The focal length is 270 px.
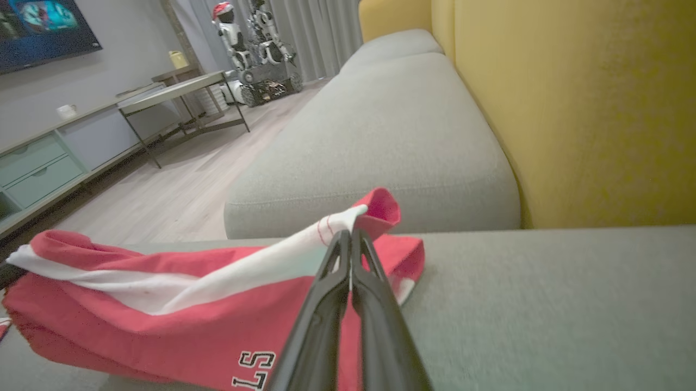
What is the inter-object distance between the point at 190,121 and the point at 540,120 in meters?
3.066

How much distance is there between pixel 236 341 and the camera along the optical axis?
15.5 centimetres

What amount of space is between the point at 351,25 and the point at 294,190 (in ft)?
10.917

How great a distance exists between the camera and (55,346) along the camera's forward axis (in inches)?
7.01

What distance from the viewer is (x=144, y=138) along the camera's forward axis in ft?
7.137

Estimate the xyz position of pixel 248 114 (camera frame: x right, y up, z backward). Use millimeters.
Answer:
(-1028, 1067, -2749)

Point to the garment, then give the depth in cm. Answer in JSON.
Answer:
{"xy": [162, 326], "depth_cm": 15.6}

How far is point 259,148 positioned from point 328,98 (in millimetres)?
1066

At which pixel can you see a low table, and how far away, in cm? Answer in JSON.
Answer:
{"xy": [179, 90], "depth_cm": 177.3}

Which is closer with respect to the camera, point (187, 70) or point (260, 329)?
point (260, 329)

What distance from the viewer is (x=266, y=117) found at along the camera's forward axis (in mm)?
2466

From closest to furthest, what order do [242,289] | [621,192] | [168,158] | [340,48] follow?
[242,289], [621,192], [168,158], [340,48]

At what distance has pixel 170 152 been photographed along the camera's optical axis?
2.286 metres

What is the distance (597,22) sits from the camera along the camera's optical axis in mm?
246

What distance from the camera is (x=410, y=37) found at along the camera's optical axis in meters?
1.748

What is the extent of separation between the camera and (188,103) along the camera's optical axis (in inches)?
102.87

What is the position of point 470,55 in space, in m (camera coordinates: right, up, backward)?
(0.376, 0.502, -0.815)

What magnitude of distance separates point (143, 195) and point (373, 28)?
7.332 ft

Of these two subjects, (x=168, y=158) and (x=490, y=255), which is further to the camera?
(x=168, y=158)

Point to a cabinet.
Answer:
(38, 168)
